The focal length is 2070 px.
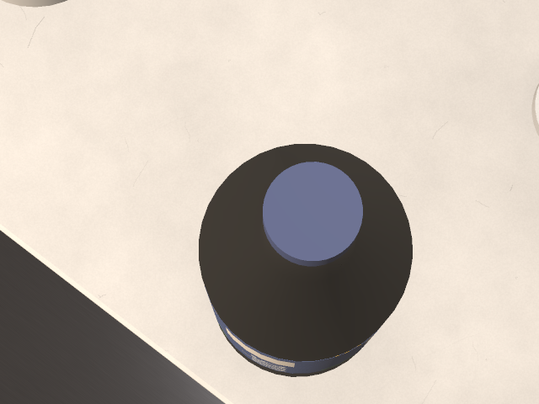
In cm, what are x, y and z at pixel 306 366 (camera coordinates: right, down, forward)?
(1.4, 6.4, 80.7)

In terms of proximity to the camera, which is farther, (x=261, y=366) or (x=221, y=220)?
(x=261, y=366)

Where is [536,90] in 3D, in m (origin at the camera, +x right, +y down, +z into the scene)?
(0.119, -0.049, 0.919)

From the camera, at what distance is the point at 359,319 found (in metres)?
0.71

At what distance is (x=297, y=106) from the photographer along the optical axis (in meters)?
0.93

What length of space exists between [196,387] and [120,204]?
67.8cm

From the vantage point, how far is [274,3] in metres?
0.93

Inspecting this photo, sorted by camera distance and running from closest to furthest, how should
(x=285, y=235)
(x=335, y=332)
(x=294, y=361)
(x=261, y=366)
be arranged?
(x=285, y=235) < (x=335, y=332) < (x=294, y=361) < (x=261, y=366)

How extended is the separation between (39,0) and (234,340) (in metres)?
0.20

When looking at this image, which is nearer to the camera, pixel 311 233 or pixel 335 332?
pixel 311 233

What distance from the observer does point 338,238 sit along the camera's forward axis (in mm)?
618

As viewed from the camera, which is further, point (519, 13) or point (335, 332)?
point (519, 13)

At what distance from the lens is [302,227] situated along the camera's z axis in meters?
0.62

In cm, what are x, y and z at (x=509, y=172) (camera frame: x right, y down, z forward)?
(10.7, -1.3, 92.5)

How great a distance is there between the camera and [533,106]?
92.3 cm

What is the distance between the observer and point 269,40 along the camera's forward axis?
93.2cm

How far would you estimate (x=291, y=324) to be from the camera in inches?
27.88

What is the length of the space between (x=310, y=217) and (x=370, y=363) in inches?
11.98

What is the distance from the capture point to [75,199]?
92.3cm

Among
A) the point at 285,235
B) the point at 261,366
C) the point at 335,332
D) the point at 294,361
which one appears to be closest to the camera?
the point at 285,235

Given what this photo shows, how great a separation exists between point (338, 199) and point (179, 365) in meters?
0.31

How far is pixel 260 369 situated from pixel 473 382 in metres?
0.09

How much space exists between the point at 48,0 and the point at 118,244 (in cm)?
11.3
